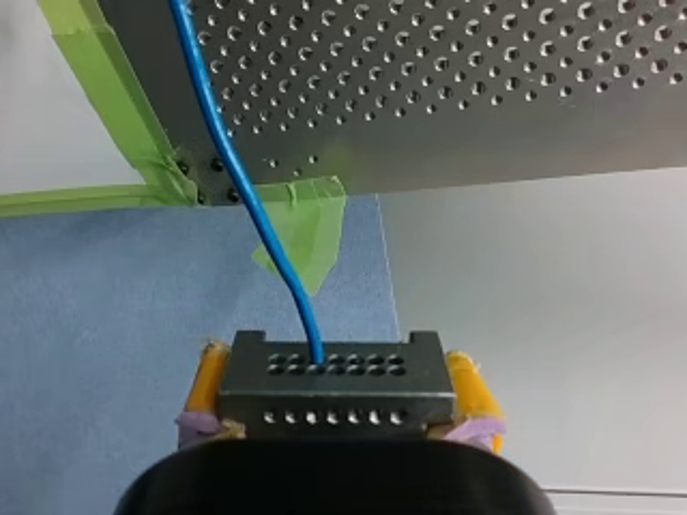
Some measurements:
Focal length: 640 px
**Checking: how far is the surface at column 346, row 54 from the surface at column 477, row 121? (in inches) Digits only.**
3.7

**How do the surface at column 374, row 136 and the surface at column 78, row 430 compare, which is closer to the camera?**
surface at column 374, row 136

**Is the surface at column 685, row 277 at less than 60 inches from the camera? True or false?**
True.

**Out of the surface at column 542, row 365 and the surface at column 477, row 121, which is closer in?**
surface at column 477, row 121

**How far off is the surface at column 443, row 170 from the surface at column 78, row 430? (in inches) Digits only.**
21.0

**What distance is there between the surface at column 685, row 277 and the surface at column 374, row 136? (in inches) Digits only.**
15.9

